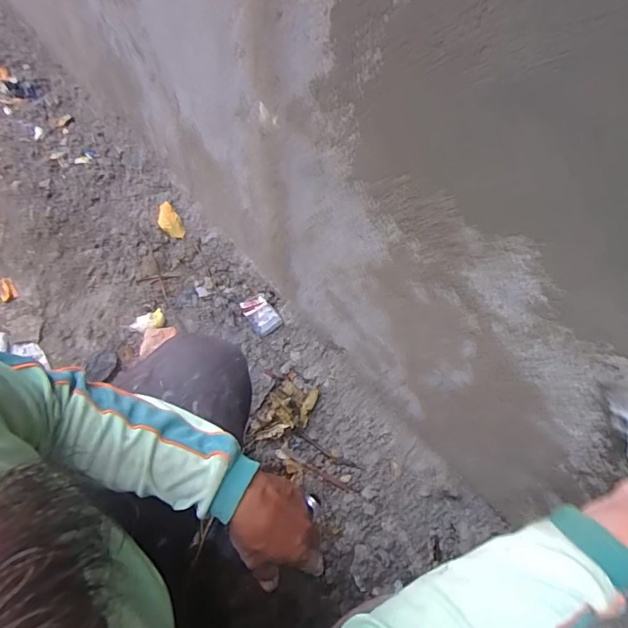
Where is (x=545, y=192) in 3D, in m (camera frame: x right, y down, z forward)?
(0.198, -0.104, 0.364)

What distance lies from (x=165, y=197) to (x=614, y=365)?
43.95 inches

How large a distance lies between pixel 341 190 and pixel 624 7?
38.2cm

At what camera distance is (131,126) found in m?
1.306

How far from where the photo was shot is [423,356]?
0.683 metres

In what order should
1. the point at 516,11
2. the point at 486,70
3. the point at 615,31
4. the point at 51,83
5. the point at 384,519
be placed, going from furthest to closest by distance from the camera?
the point at 51,83 → the point at 384,519 → the point at 486,70 → the point at 516,11 → the point at 615,31

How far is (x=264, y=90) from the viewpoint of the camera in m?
0.632

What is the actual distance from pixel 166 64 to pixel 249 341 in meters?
0.644

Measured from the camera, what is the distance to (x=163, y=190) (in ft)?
3.930

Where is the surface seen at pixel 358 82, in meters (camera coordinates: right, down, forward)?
(0.050, -0.258, 0.474)

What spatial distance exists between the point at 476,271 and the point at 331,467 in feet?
1.770

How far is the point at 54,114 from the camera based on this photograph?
1451 mm

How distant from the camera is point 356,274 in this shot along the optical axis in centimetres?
71.6

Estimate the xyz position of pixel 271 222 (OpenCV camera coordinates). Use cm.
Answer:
(-8.6, -18.5, 86.2)

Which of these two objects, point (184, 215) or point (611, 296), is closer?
point (611, 296)

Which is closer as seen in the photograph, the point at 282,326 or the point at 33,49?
the point at 282,326

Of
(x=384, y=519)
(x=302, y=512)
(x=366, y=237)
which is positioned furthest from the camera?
(x=384, y=519)

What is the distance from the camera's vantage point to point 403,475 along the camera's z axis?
84.0 centimetres

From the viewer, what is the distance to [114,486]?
42.8 centimetres

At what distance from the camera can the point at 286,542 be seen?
1.459 feet

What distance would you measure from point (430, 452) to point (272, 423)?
32.5cm

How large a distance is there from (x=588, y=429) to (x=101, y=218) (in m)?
1.203

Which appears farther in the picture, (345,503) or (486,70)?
(345,503)
